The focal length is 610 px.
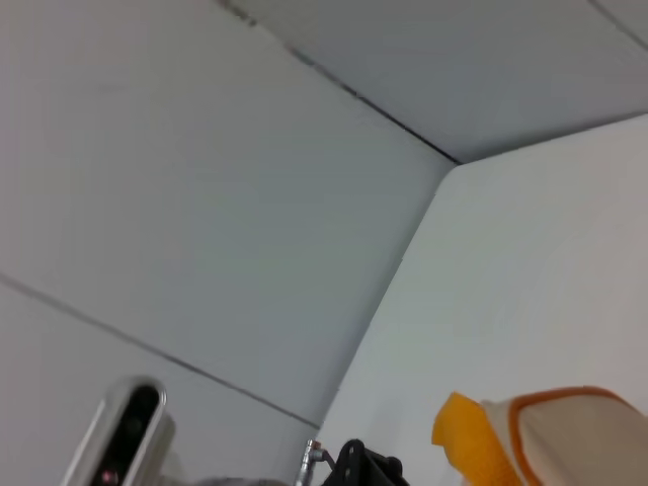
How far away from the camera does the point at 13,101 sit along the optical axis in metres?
0.690

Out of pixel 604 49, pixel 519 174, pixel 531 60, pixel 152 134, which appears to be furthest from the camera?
pixel 152 134

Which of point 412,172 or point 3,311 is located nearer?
point 3,311

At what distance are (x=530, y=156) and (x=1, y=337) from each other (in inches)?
23.92

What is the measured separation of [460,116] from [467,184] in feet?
0.277

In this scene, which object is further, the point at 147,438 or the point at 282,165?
the point at 282,165

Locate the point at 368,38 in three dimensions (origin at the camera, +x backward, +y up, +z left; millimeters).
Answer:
(-647, 216, -39)

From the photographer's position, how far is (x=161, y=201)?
73.7cm

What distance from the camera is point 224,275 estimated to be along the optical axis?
759 mm

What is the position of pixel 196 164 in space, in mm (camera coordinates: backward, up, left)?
(-749, 97, 163)

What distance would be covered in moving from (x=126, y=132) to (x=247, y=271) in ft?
0.719

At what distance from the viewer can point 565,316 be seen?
474 millimetres

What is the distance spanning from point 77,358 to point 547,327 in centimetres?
51.5

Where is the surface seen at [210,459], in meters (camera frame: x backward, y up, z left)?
(-0.754, -0.262, 0.147)

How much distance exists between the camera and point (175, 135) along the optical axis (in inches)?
29.20

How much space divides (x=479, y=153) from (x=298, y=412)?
40.7 centimetres

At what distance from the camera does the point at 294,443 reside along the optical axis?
0.784 m

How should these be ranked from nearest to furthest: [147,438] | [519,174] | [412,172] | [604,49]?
[147,438]
[604,49]
[519,174]
[412,172]

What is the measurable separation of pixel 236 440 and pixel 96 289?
9.88 inches

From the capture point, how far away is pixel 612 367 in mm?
409

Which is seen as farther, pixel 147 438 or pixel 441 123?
pixel 441 123

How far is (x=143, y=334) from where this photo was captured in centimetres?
73.1

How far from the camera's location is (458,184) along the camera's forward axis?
77.7 centimetres
